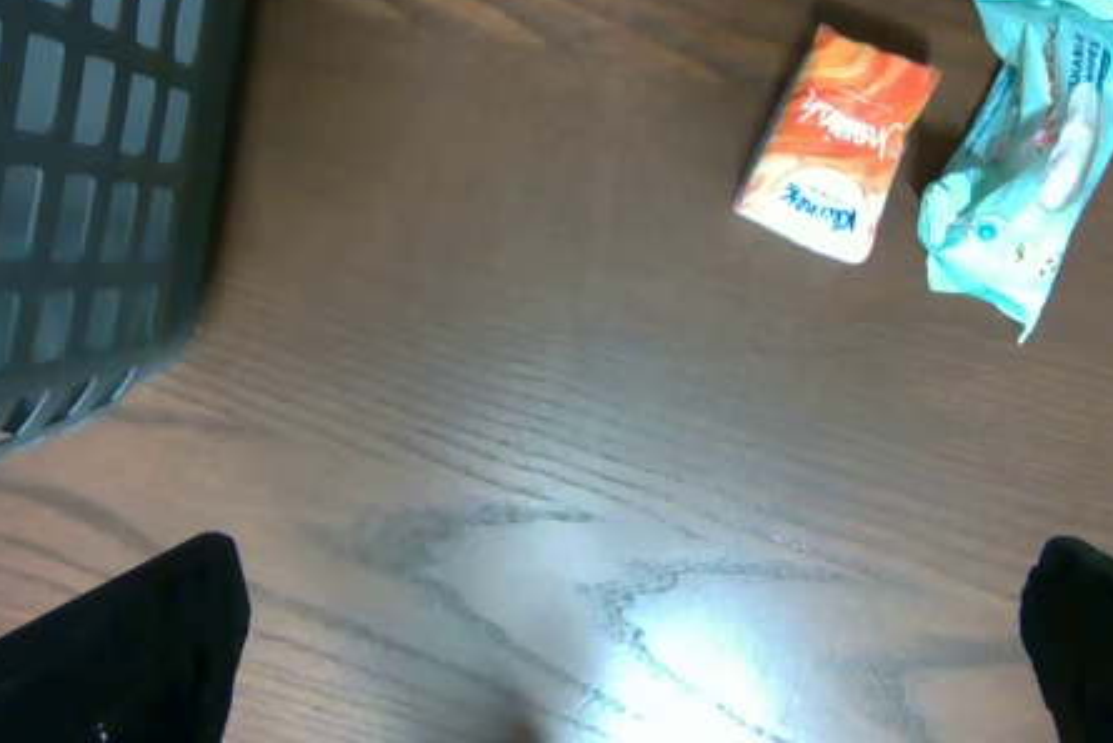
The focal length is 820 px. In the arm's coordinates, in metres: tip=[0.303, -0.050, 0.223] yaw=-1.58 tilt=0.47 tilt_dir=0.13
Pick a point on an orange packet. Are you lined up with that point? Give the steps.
Orange packet: at (816, 188)
Spot straight below the gripper: (669, 382)
Error right in the picture ≈ 0.051 m
Error up in the picture ≈ 0.072 m
Picture right, in the arm's axes = (cos(yaw), sin(yaw)) = (cos(-1.58), sin(-1.58)) = (-0.009, -1.000)
Picture up, in the arm's axes = (-sin(yaw), cos(yaw)) = (1.000, -0.009)
Move = error right * picture right + error up * picture up = 0.051 * (-0.009, -1.000) + 0.072 * (1.000, -0.009) = (0.072, -0.052) m
Goal = tip + move = (0.303, -0.050) + (0.072, -0.052) = (0.375, -0.102) m
Length of the move = sqrt(0.072^2 + (-0.052)^2) = 0.089 m
Lined up (within 0.02 m)? 0.089 >= 0.02, so no
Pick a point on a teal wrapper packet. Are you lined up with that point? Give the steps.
Teal wrapper packet: at (1084, 46)
Spot straight below the gripper: (669, 382)
Error right in the picture ≈ 0.139 m
Error up in the picture ≈ 0.119 m
Picture right, in the arm's axes = (cos(yaw), sin(yaw)) = (cos(-1.58), sin(-1.58)) = (-0.009, -1.000)
Picture up, in the arm's axes = (-sin(yaw), cos(yaw)) = (1.000, -0.009)
Move = error right * picture right + error up * picture up = 0.139 * (-0.009, -1.000) + 0.119 * (1.000, -0.009) = (0.118, -0.140) m
Goal = tip + move = (0.303, -0.050) + (0.118, -0.140) = (0.421, -0.190) m
Length of the move = sqrt(0.118^2 + (-0.140)^2) = 0.183 m
Lined up (within 0.02 m)? 0.183 >= 0.02, so no
